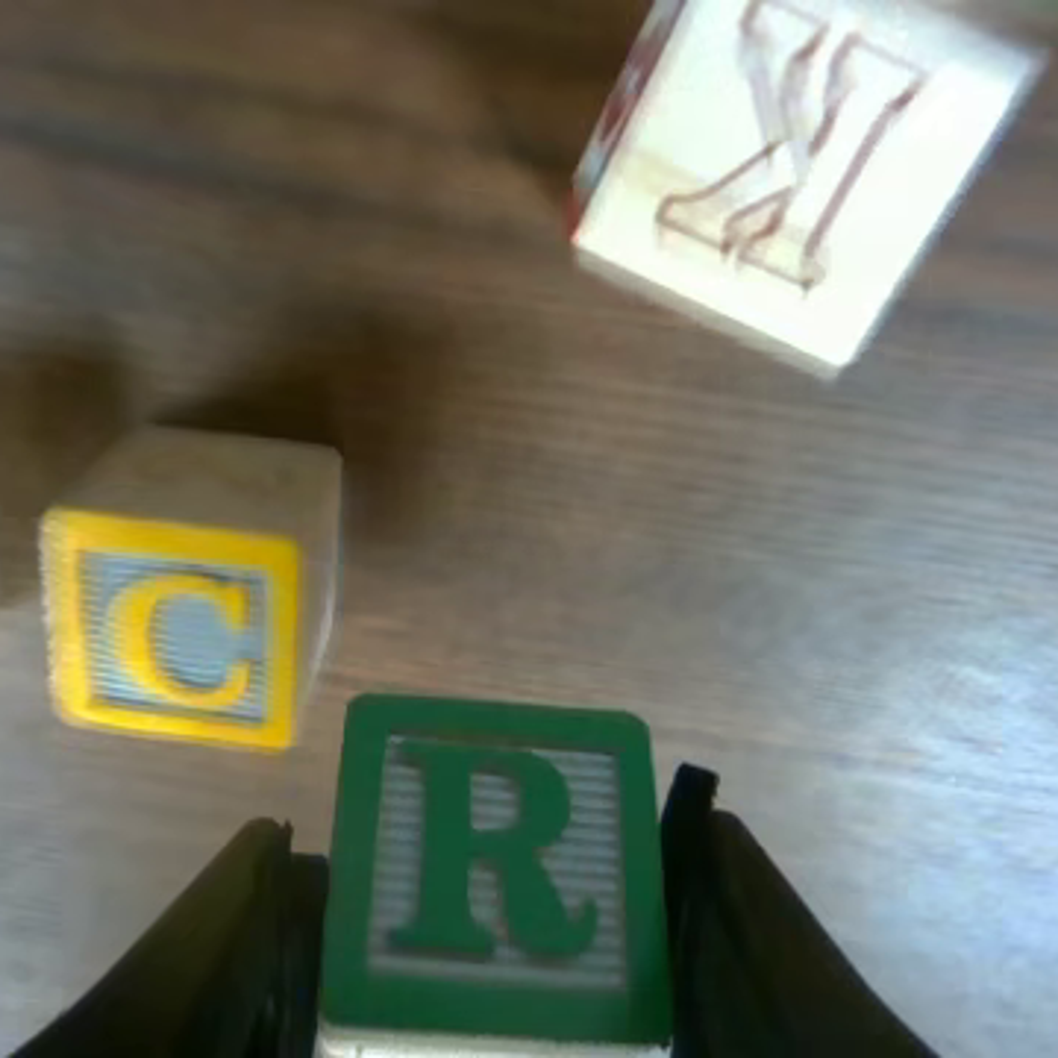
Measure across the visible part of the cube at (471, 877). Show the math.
Real span ≈ 2.8 cm
Edge pixels: (333, 877), (659, 877)
Apparent span = 659 - 333 = 326 px
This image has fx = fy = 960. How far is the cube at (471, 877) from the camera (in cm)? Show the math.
Depth = focal length · real span / apparent span = 960 · 2.8 / 326 = 8.2 cm
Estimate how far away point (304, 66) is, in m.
0.114
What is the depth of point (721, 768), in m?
0.152
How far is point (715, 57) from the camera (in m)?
0.083
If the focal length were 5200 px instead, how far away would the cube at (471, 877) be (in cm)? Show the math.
Depth = focal length · real span / apparent span = 5200 · 2.8 / 326 = 44.7 cm
